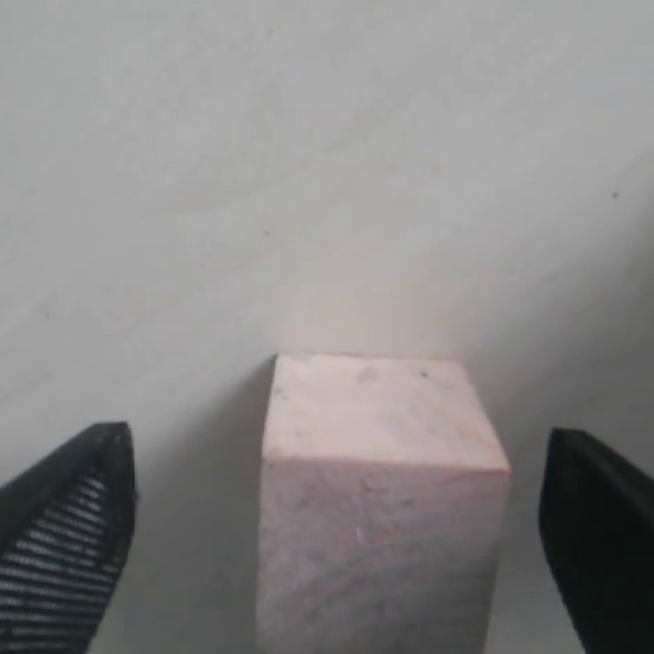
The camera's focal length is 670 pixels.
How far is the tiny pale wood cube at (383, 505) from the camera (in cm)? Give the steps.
Physical size ~ 3.7 cm
Opposite edges: (258, 502), (505, 509)
Apparent size = sqrt((505 - 258)**2 + (509 - 502)**2) = 247 px
Depth = focal length * physical size / apparent size = 670 * 3.7 / 247 = 10.0 cm
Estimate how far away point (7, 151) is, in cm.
12.2
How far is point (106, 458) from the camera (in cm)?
10.5
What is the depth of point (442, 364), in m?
0.134
